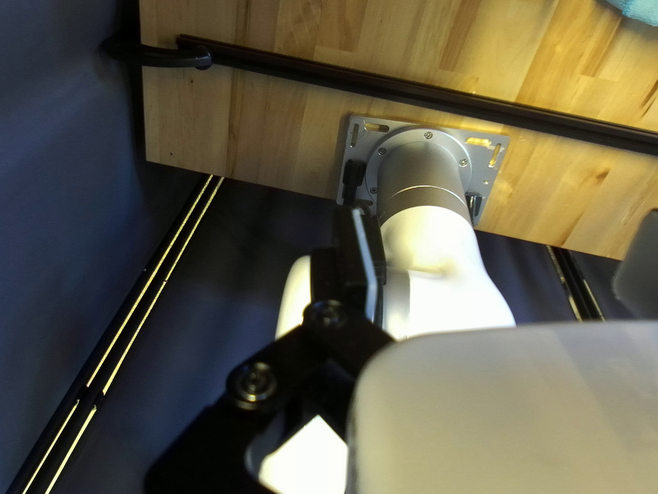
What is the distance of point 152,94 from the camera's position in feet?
1.859

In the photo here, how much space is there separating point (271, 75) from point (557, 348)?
50.5 cm

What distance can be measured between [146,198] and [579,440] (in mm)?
718

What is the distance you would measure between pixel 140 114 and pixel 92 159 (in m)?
0.112

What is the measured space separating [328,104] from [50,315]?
1.277 feet

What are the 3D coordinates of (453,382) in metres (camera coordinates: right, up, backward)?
(0.018, -0.020, -0.073)

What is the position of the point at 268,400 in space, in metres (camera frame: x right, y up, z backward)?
(-0.012, -0.029, -0.091)

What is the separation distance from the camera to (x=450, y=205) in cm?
44.0

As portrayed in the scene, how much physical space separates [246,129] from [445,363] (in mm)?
547

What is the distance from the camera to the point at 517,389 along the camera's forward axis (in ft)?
0.235

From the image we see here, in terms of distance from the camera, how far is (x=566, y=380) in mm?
73

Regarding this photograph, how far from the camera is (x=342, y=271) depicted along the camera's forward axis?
11.5cm

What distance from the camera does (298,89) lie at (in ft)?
1.803

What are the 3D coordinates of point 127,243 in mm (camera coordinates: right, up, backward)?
(-290, 5, -682)

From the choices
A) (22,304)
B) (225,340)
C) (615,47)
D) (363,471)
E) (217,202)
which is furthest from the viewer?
(217,202)

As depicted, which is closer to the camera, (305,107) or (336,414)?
(336,414)

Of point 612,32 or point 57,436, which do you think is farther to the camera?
point 57,436

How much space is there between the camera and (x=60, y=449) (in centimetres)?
57.8

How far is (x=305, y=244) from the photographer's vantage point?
0.946 m

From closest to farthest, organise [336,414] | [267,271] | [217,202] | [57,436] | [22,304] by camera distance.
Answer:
[336,414] < [22,304] < [57,436] < [267,271] < [217,202]

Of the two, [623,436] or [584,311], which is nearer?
[623,436]

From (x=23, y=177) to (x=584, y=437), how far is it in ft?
1.562

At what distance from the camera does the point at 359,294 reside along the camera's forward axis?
0.361 ft
